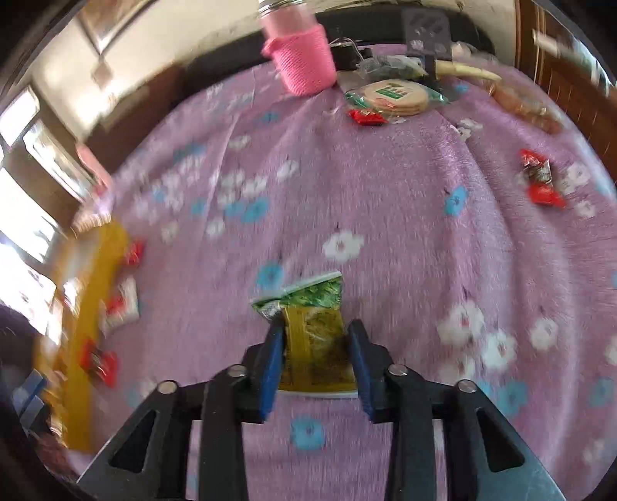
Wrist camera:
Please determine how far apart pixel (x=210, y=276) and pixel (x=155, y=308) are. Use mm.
Approximately 69 millimetres
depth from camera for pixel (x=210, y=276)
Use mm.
Approximately 173 millimetres
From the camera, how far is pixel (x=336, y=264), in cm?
Approximately 14.9 centimetres
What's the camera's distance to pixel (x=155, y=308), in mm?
Approximately 176 millimetres
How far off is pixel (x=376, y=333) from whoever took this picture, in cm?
Approximately 12.4 centimetres
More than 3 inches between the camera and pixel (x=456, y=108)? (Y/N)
Y
